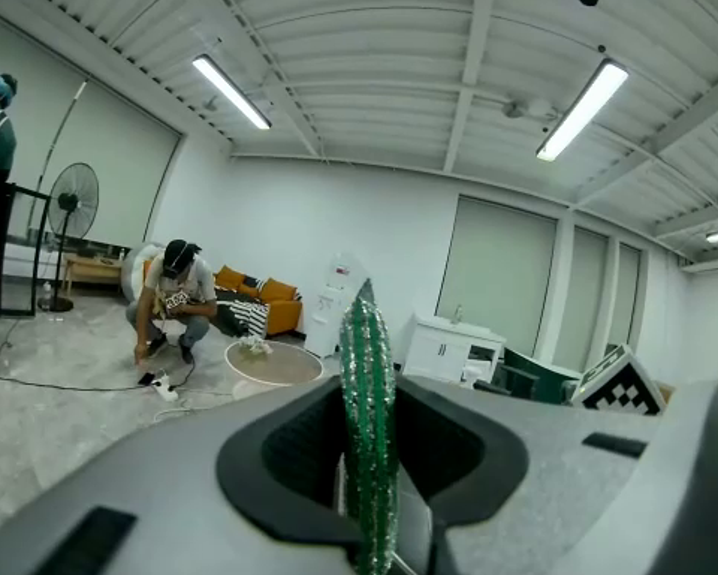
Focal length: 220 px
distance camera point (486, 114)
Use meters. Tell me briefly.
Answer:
The z-distance from the camera to point (486, 114) is 1.643 meters.
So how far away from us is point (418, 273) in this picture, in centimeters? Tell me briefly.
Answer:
Point (418, 273) appears at a camera distance of 292.0 centimeters.
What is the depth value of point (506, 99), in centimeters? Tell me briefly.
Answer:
From the viewpoint of this photo, point (506, 99) is 129.7 centimeters away.
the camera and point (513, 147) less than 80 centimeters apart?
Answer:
No.
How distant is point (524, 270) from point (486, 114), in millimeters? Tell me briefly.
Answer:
Point (486, 114) and point (524, 270) are 2058 millimeters apart.
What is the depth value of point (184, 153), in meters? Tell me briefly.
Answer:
Point (184, 153) has a depth from the camera of 2.663 meters.
